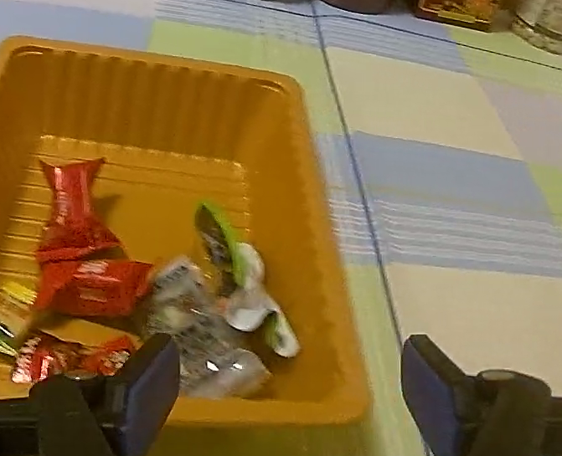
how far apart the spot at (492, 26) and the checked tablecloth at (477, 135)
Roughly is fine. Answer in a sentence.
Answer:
The real-world distance between the spot at (492, 26) and the checked tablecloth at (477, 135) is approximately 11 inches.
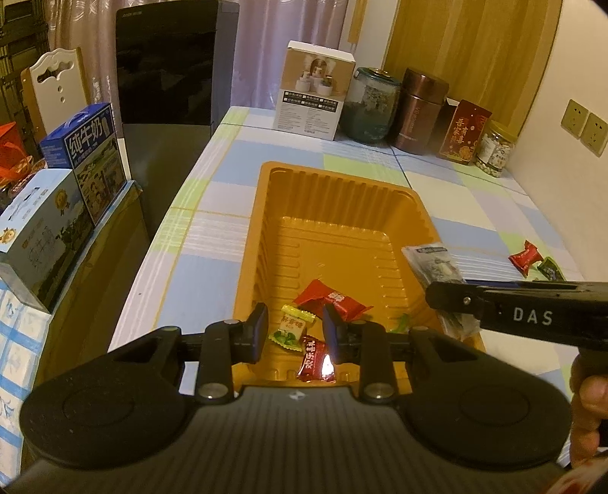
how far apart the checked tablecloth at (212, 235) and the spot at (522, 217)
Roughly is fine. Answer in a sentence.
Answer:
The real-world distance between the checked tablecloth at (212, 235) and the spot at (522, 217) is approximately 26 inches.
